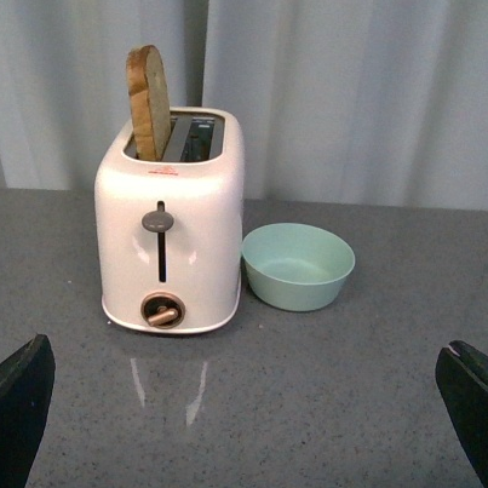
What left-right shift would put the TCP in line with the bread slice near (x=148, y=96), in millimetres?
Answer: It comes to 51 millimetres left.
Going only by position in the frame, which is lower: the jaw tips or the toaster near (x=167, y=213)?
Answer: The jaw tips are lower in the frame.
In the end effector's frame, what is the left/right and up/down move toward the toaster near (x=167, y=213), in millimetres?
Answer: The gripper should go 31 millimetres left and 89 millimetres down.
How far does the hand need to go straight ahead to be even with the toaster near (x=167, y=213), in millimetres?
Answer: Something like 258 millimetres.
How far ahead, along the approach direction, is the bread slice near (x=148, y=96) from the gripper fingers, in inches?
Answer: 14.0 inches more.
